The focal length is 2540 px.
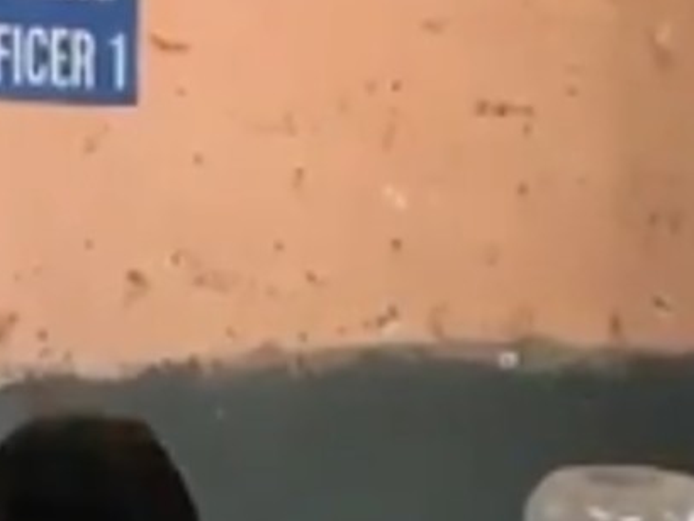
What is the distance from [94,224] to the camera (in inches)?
100

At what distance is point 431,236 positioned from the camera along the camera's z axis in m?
2.74

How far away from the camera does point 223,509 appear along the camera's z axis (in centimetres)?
265

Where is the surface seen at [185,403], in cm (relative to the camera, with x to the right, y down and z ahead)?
(-16, 15, 261)

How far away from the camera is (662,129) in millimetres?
2880

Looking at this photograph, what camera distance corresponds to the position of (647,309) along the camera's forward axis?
9.49 feet

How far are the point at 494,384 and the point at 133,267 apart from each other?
46cm

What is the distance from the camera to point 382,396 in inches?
108

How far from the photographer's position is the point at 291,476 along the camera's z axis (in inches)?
106

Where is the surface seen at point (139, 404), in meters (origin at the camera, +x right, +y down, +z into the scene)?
(-0.21, 0.15, 2.59)

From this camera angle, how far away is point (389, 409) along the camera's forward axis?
274 cm

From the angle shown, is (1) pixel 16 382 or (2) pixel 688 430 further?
(2) pixel 688 430

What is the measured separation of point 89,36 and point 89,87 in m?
0.05

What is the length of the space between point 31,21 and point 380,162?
0.42 metres

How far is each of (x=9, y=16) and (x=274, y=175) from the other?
334 mm

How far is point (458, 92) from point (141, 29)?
375mm

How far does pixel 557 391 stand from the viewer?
9.33 feet

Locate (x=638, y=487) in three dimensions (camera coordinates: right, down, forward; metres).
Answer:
(0.33, 0.26, 2.90)

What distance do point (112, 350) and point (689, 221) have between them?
0.72 m
